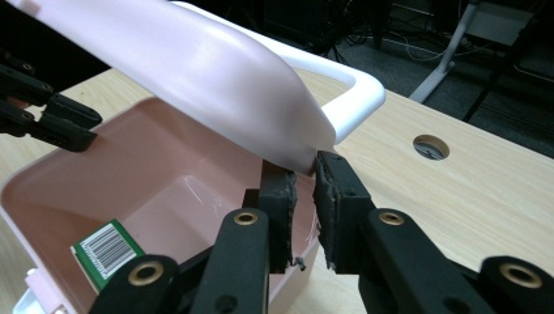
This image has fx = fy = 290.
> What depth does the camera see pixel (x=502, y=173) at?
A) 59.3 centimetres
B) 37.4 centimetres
B
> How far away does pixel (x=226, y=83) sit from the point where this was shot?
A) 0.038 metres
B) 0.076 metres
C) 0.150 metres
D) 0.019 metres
B
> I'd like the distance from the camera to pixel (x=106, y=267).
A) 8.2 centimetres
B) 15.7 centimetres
B
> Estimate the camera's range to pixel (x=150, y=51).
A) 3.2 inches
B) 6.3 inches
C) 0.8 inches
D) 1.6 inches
A
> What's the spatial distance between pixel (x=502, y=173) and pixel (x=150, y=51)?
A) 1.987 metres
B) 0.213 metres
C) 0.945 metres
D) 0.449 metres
D
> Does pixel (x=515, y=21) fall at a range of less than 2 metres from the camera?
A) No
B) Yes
B
